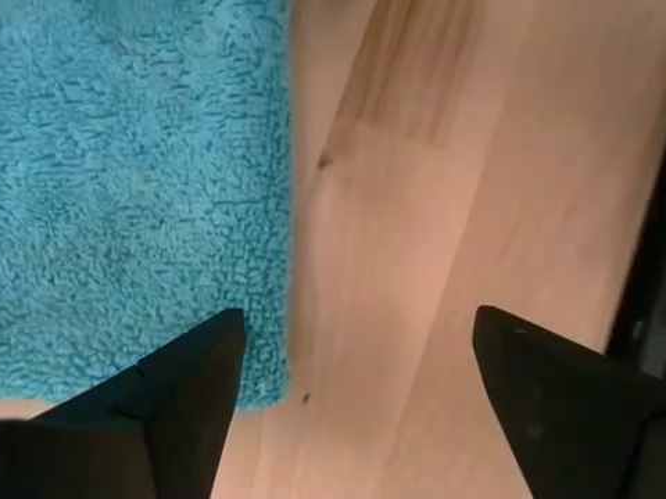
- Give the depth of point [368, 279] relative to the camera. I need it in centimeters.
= 13
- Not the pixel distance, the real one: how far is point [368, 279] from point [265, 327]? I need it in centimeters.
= 3
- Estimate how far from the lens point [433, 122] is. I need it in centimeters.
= 14
